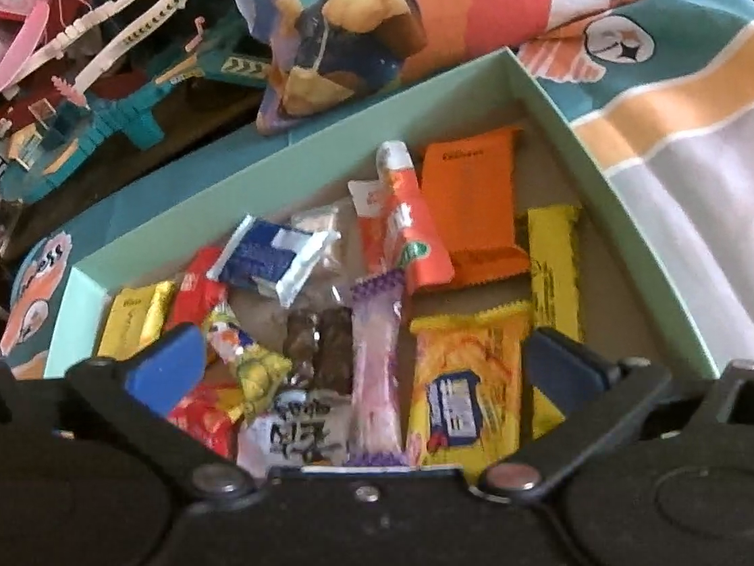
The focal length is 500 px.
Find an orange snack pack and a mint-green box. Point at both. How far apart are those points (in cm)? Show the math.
Orange snack pack: at (467, 188), depth ≈ 28.2 cm
Mint-green box: at (486, 93), depth ≈ 31.2 cm
Difference in the image plane ≈ 6.6 cm
Depth difference = 31.2 − 28.2 = 3.0 cm
Straight-line distance = √(difference in the image plane² + depth difference²) = √(6.6² + 3.0²) = 7.2 cm
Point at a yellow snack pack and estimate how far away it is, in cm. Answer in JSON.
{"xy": [467, 383], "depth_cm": 21.2}
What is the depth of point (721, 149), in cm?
24.0
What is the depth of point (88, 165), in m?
0.60
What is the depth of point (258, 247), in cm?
31.5
